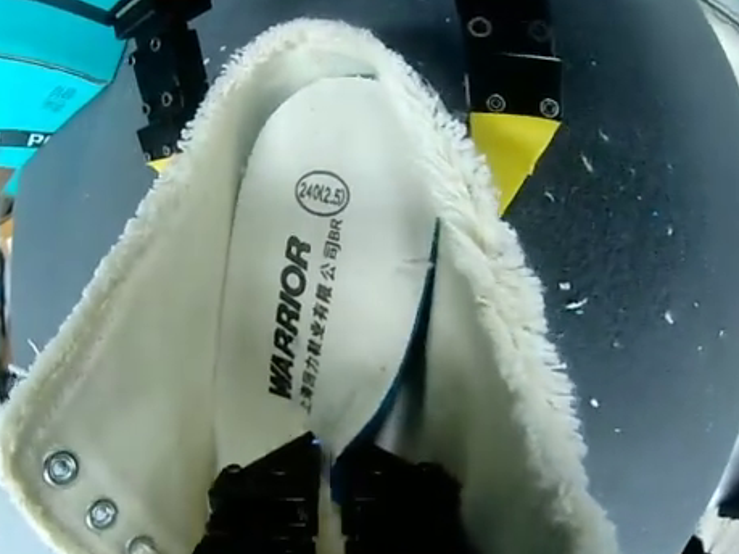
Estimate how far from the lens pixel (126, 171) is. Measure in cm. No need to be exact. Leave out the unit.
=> 16
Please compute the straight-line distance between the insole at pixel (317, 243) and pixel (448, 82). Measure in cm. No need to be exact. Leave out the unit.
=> 7
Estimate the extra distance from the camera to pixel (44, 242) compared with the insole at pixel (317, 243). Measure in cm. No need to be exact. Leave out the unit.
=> 12
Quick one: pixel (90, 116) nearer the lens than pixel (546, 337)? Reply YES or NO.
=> NO
